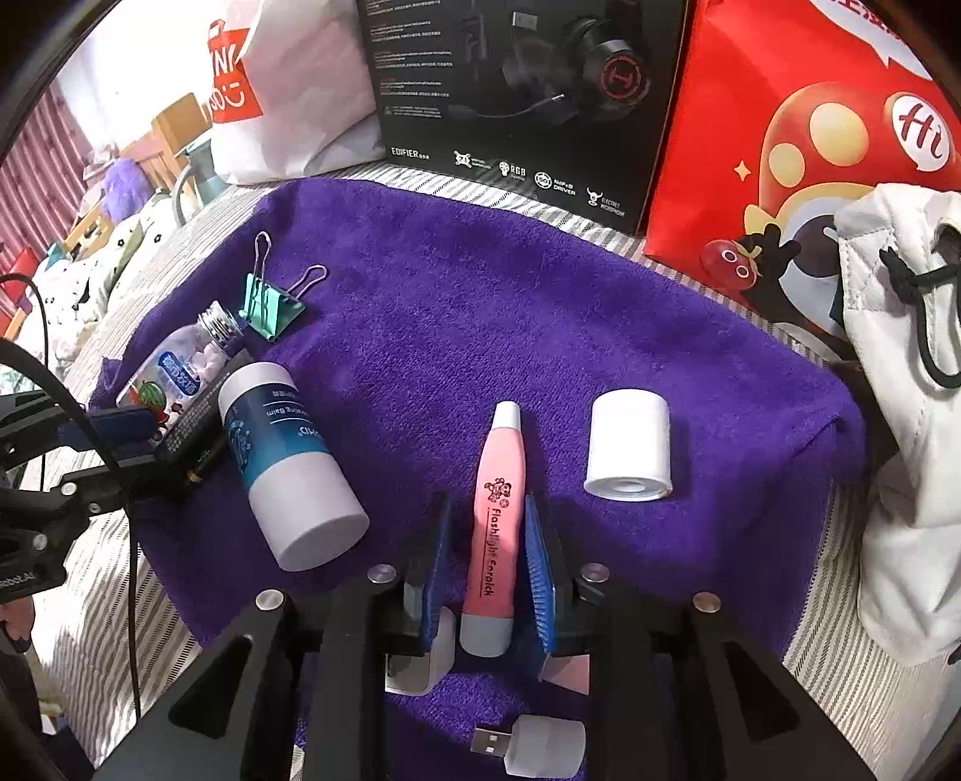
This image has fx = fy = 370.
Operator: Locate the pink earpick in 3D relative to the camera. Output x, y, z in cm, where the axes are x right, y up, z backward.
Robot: [0.2, -3.7, -11.0]
